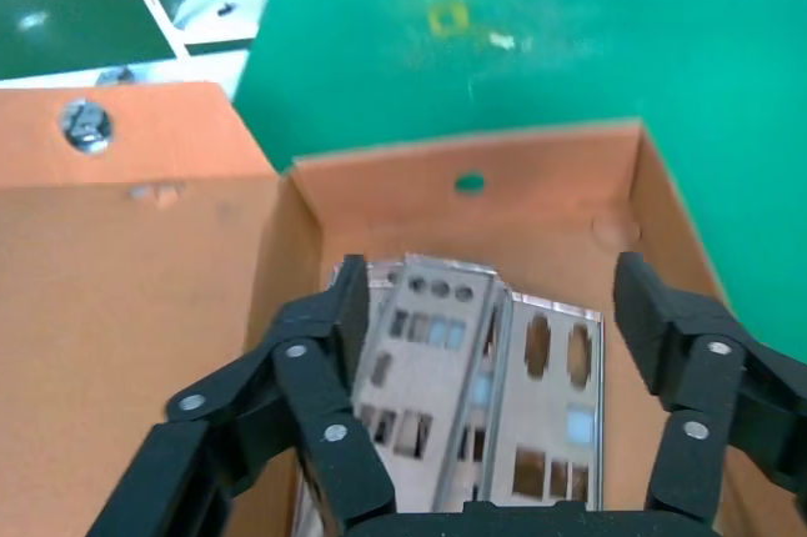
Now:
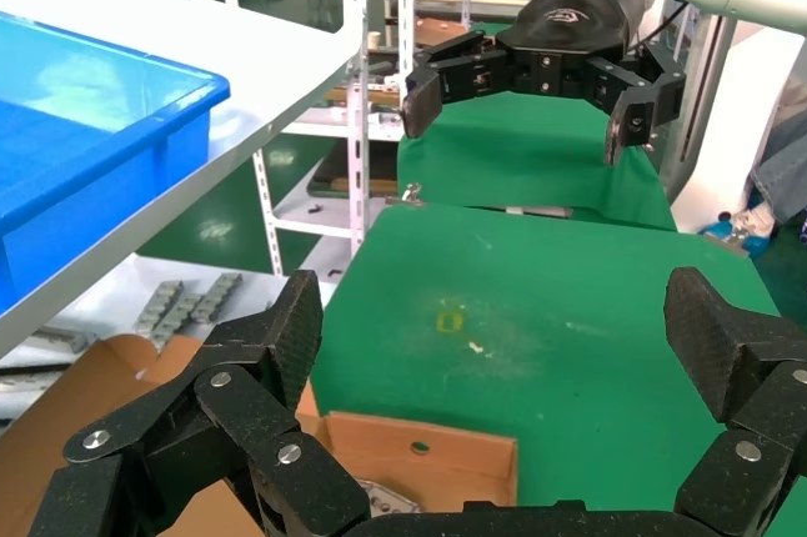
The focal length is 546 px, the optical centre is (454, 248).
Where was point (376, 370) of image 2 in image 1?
[357, 106]
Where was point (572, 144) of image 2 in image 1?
out of view
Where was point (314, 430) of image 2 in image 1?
[274, 195]
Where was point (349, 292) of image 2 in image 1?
[280, 19]
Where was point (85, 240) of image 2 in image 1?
out of view
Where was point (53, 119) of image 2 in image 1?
out of view
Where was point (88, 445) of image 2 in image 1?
on the gripper
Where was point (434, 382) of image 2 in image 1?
[455, 99]
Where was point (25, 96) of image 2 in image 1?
out of view
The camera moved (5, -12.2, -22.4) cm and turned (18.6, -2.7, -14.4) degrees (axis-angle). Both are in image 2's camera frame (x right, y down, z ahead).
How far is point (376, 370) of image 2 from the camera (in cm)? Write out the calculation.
Same point in image 1: (357, 106)
Lens distortion: small
With the camera's turn undone = (357, 106) rotated by (-18.6, 2.7, 14.4) degrees = (401, 269)
Shift in y = 269 - 370 = -101 px
Pixels from centre = 269 - 248 = 21 px
Depth = (focal length * move down - pixels from centre * move ahead) / shift = (546 * (-12.2) - 21 * (-22.4)) / (-101) = (-6661.2 - (-470.4)) / (-101) = -6190.8 / (-101) = 61.3 cm
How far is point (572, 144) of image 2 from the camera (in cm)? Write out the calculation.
Same point in image 1: out of view, so can't triangulate
Estimated depth: about 127.1 cm
